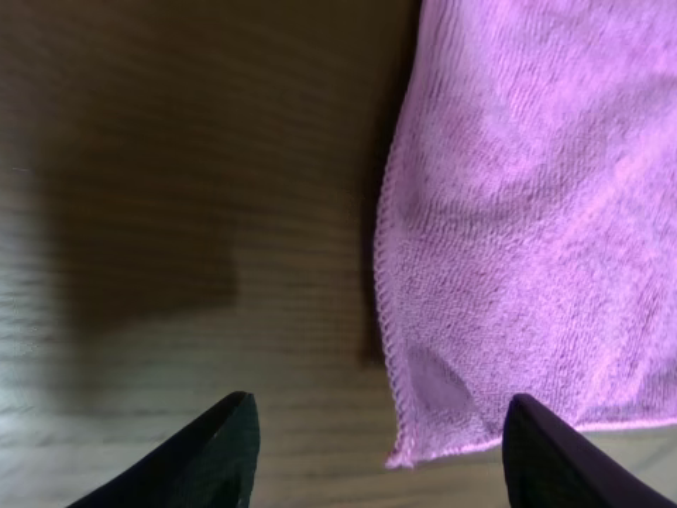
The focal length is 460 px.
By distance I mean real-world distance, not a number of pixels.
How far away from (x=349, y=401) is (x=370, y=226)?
2.16 inches

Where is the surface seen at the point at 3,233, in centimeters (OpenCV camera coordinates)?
(-6.7, -0.4, 9.7)

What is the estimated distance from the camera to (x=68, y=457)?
0.367ft

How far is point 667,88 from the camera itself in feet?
0.568

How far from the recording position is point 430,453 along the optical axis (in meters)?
0.128

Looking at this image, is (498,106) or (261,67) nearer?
(261,67)

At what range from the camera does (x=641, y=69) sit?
16.4cm

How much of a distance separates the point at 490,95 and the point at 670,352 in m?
0.175

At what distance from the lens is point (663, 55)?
0.168 metres

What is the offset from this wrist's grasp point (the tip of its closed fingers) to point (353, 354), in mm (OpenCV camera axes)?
(-2, -3, 44)

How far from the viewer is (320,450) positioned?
14.2cm

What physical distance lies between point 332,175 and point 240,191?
0.081 feet

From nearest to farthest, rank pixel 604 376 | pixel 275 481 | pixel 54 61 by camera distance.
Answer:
1. pixel 54 61
2. pixel 275 481
3. pixel 604 376

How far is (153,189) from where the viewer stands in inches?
4.20

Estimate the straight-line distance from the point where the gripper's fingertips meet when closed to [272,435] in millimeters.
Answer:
50

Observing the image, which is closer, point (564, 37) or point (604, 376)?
point (564, 37)

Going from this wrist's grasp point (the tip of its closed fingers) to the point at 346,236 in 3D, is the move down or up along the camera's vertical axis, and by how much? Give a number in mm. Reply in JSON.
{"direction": "up", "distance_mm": 39}

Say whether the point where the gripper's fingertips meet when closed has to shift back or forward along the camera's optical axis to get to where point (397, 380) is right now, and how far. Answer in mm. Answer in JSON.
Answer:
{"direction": "forward", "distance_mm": 31}

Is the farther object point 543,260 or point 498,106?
point 543,260

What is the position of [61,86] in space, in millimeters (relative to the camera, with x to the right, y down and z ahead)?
(-55, -33, 96)

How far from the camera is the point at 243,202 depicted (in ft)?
0.380

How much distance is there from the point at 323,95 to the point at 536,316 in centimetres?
11.7

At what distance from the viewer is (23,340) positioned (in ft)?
0.338

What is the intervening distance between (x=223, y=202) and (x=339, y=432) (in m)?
0.079

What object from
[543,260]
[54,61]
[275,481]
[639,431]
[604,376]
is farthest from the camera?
[639,431]

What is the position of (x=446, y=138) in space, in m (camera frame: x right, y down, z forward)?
(0.032, -0.034, 0.135)

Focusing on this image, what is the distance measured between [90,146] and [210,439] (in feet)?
0.217
